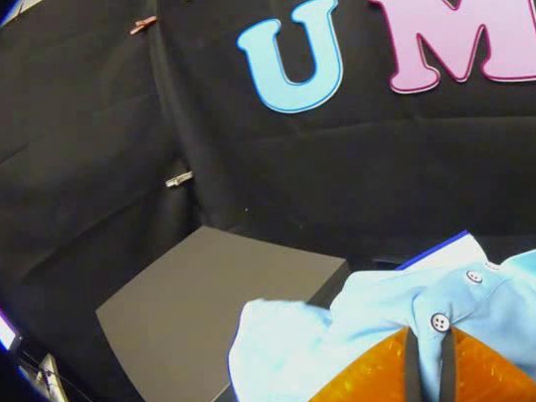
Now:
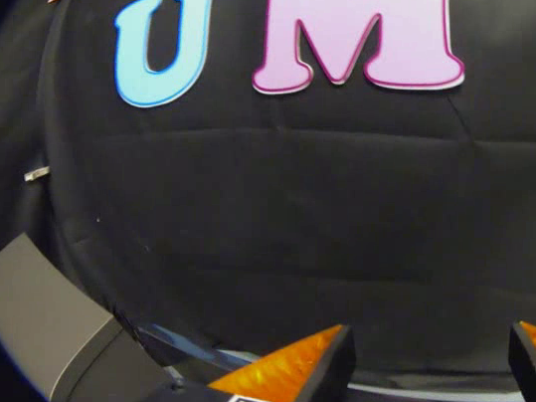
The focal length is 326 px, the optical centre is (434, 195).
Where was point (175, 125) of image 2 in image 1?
[323, 124]
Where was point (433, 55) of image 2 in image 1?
[533, 53]
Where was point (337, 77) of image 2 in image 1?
[460, 76]
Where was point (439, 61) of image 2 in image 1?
out of view
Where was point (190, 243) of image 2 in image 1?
[342, 219]
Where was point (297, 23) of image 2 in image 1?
[418, 36]
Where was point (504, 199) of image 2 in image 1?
out of view
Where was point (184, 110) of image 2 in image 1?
[330, 112]
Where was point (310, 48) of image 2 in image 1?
[433, 55]
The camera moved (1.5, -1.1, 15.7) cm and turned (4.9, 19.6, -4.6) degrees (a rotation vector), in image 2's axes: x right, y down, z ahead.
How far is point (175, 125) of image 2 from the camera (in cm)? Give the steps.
Match in image 1: (323, 124)
Lens distortion: too large to triangulate
Depth by eye ≈ 49.8 cm
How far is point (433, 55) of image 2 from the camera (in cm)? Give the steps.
Match in image 1: (533, 53)
Lens distortion: too large to triangulate
Depth by eye ≈ 46.9 cm
